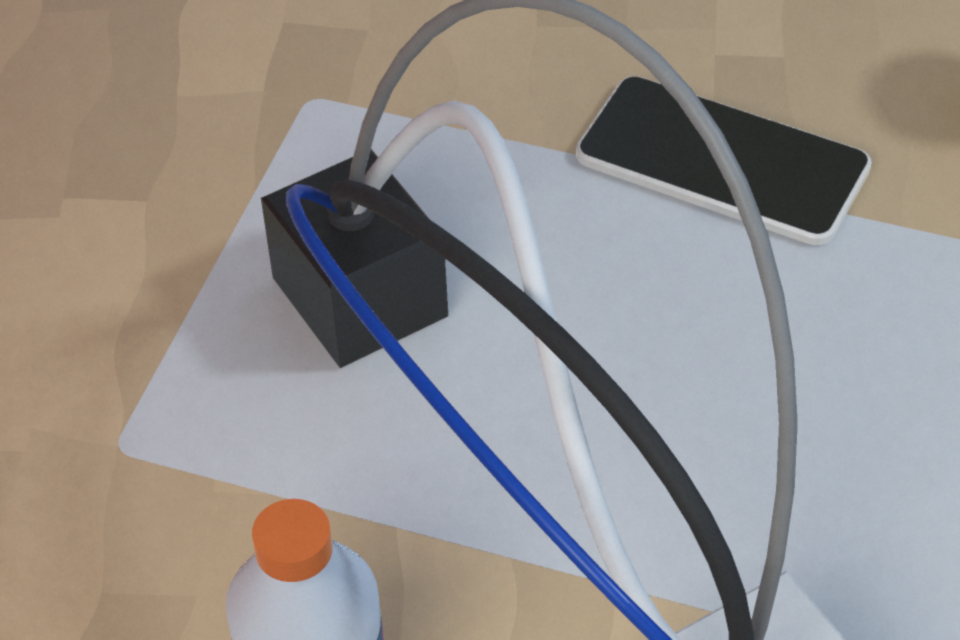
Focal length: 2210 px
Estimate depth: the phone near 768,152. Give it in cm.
~117.9 centimetres
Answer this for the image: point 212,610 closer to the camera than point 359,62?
Yes
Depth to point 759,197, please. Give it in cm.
~115.8 centimetres
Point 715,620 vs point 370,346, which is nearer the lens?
Point 715,620
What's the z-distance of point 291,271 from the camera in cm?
~110.2 centimetres
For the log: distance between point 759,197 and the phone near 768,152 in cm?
~3.4 centimetres
